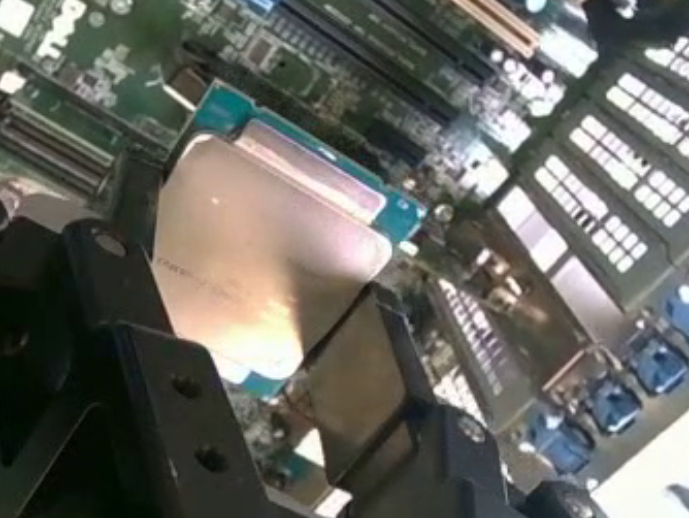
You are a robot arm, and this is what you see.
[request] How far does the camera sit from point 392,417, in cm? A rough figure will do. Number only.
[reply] 13
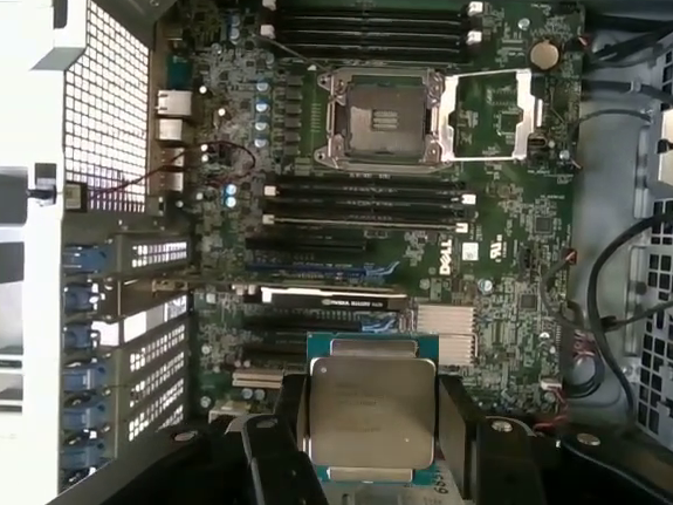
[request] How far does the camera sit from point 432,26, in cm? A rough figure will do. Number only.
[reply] 34
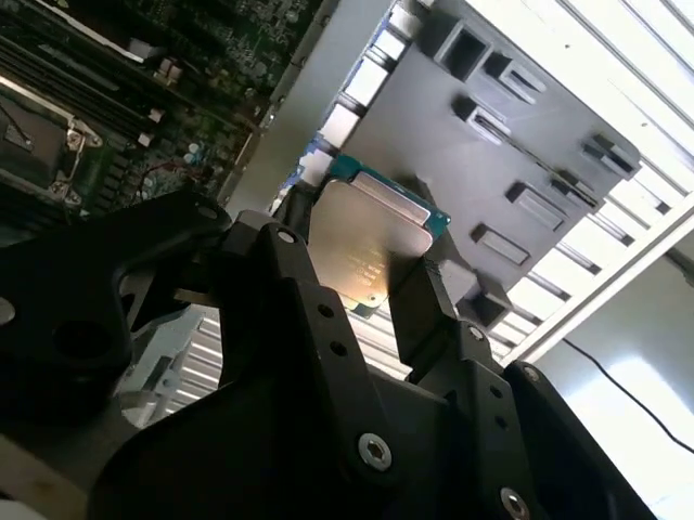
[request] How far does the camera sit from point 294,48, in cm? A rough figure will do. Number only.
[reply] 29
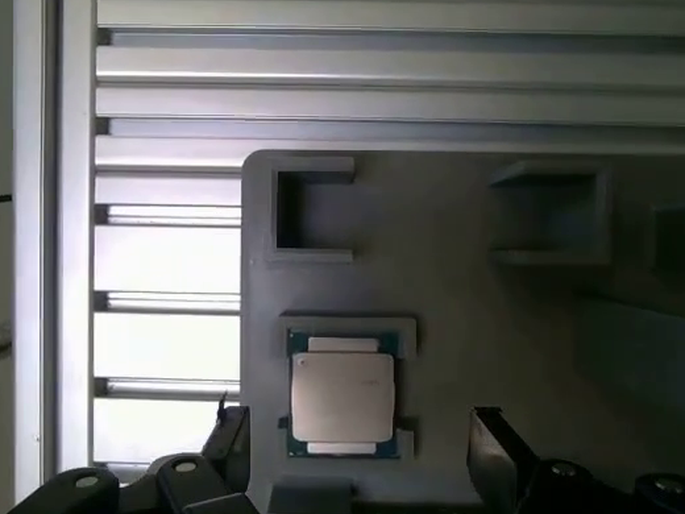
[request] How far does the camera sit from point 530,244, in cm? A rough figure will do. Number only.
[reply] 23
